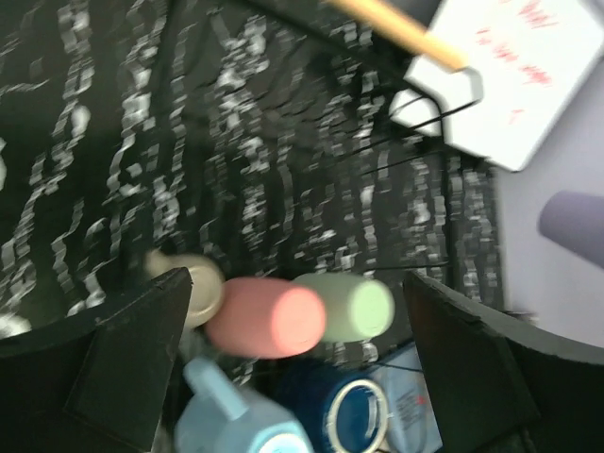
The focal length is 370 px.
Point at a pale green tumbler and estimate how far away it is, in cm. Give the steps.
Position in the image: (360, 302)
Endpoints: (343, 273), (343, 342)
Apparent span = 342 - 273 = 69 px
True span ≈ 6.6 cm
Distance = focal length · true span / apparent span = 370 · 6.6 / 69 = 35.4 cm
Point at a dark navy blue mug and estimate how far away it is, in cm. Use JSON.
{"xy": [341, 408], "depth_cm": 33.6}
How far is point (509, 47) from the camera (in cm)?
59.2
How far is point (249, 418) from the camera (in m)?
0.274
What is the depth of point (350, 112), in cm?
55.2
